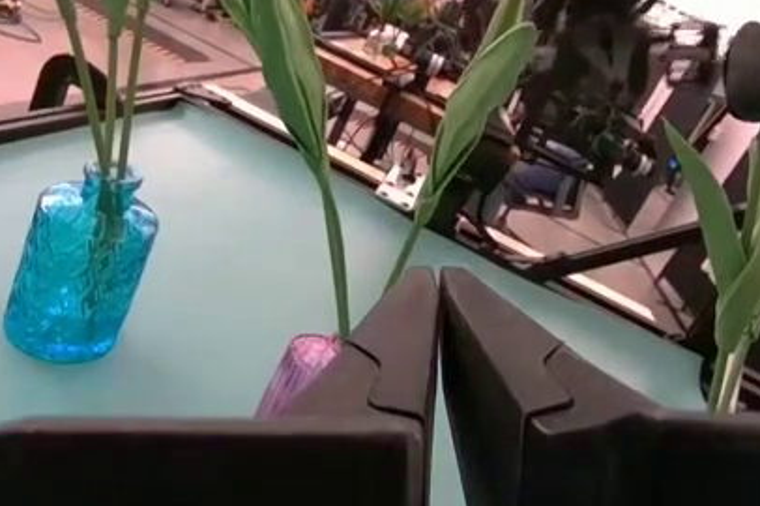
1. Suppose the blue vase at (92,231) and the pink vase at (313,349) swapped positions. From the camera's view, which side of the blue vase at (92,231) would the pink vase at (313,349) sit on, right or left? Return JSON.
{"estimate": "left"}
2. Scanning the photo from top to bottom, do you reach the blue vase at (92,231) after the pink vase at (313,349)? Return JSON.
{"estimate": "no"}
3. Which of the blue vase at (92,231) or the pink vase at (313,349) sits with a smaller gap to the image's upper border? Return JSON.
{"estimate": "the blue vase"}
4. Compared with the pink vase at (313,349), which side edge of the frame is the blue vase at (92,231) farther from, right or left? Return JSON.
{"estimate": "right"}
